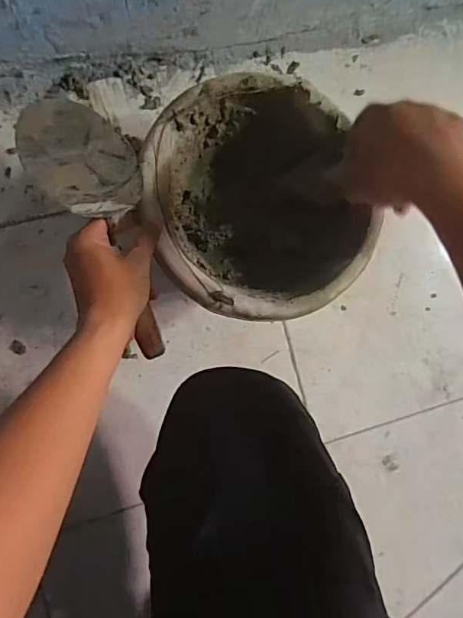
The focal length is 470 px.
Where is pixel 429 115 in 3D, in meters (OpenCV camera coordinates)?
(0.146, -0.143, 0.348)

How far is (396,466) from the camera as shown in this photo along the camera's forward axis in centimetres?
71.8

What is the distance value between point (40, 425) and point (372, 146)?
31.5 cm

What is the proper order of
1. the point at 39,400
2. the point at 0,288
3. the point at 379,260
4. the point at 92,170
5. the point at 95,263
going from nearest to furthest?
the point at 39,400, the point at 95,263, the point at 92,170, the point at 0,288, the point at 379,260

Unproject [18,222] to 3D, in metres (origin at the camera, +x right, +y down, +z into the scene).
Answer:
(-0.278, -0.114, 0.600)

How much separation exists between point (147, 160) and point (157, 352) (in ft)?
0.634

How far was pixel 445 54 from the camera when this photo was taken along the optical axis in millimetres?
705

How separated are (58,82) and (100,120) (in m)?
0.168

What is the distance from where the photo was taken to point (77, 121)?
1.559 feet

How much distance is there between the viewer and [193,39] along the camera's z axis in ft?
1.944

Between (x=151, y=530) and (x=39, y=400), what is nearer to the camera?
(x=39, y=400)

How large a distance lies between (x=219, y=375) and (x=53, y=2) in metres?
0.408

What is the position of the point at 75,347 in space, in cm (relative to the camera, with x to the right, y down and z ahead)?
(-12.1, 2.9, 36.2)

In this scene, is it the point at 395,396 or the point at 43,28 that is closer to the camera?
the point at 43,28

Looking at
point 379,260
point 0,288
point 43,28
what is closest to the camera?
point 43,28

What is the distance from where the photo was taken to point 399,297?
2.296 feet

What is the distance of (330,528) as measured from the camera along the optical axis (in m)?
0.386

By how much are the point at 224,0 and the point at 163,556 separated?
0.576m

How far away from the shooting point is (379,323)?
70.0cm

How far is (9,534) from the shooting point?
0.264 meters

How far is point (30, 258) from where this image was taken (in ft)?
1.978

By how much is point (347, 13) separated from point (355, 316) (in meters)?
0.418
